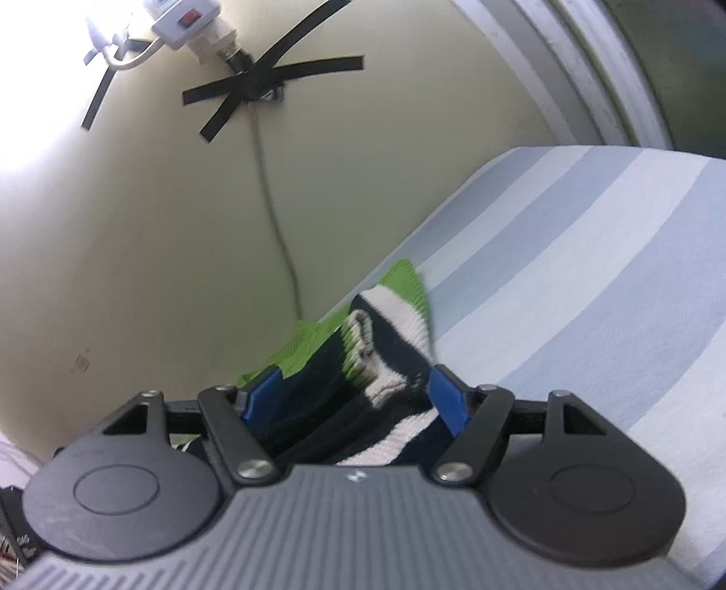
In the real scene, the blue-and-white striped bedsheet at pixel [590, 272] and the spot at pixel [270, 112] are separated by 32.2 centimetres, point to point.
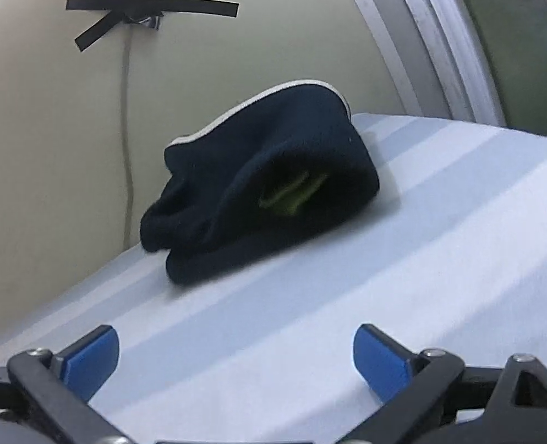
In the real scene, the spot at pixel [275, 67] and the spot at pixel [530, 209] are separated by 37.9 centimetres, point to point.
